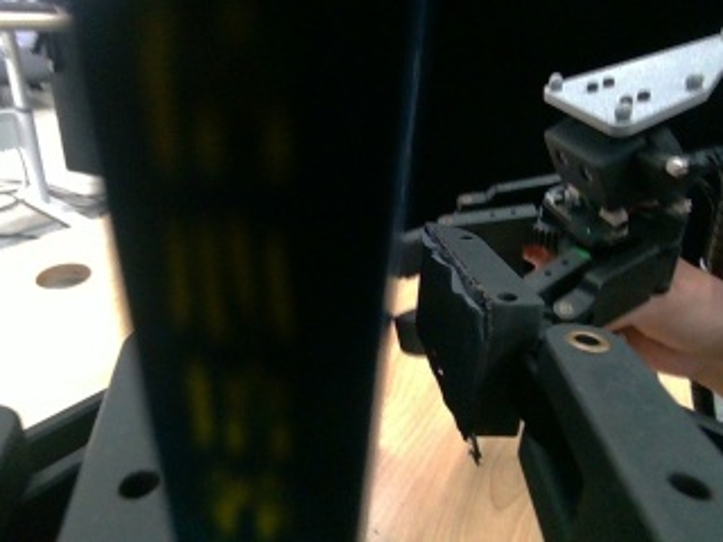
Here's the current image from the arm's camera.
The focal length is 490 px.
Q: How far is the point at (75, 150) from where the picture was taken?
A: Around 188.4cm.
Q: How far is the point at (385, 491) from where the picture was taken?
A: Around 29.3cm.
Q: How far is the point at (565, 134) from where the picture was taken?
A: Around 21.7cm.
Q: How far is the point at (23, 299) from where the picture was taken?
A: Around 39.8cm.
Q: How far is the point at (656, 233) from where the picture was taken?
A: Around 21.5cm.
